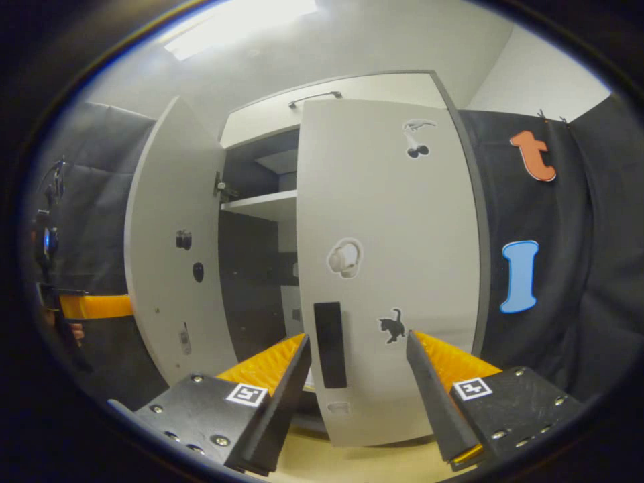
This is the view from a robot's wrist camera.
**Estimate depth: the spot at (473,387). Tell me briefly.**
Its depth is about 5.4 cm.

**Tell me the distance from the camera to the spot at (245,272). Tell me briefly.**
Depth: 53.8 cm.

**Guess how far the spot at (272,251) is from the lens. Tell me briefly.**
It's about 67.2 cm away.

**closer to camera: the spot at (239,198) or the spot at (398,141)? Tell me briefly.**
The spot at (398,141) is closer to the camera.

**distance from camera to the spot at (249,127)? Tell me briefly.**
I'd say 42.5 cm.

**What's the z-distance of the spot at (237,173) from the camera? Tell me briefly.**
Estimated at 50.6 cm.

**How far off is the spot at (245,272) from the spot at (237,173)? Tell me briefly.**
The distance is about 29.2 cm.

